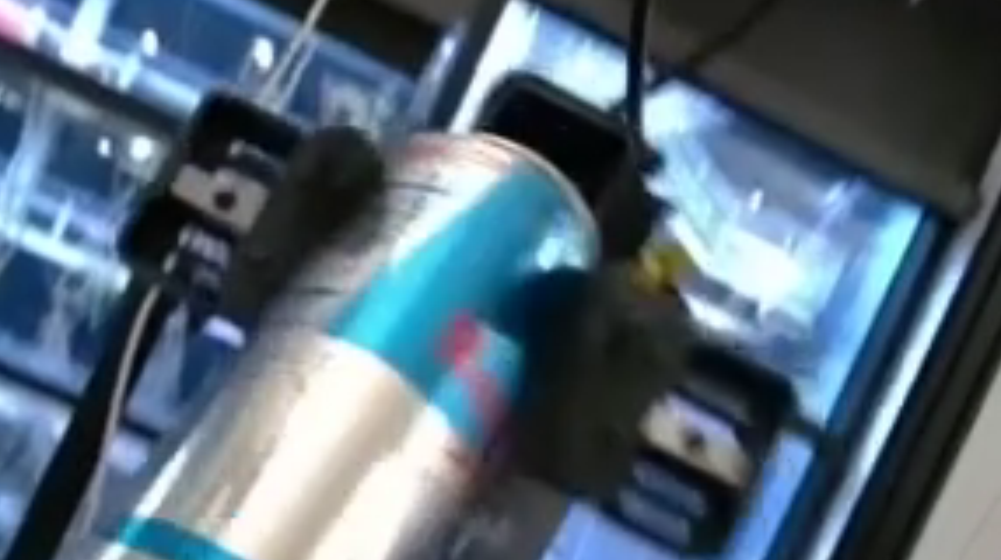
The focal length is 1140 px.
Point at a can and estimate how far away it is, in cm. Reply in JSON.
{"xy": [309, 488], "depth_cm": 18.5}
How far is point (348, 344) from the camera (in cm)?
20.3
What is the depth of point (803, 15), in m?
3.615
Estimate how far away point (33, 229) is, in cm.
332.4
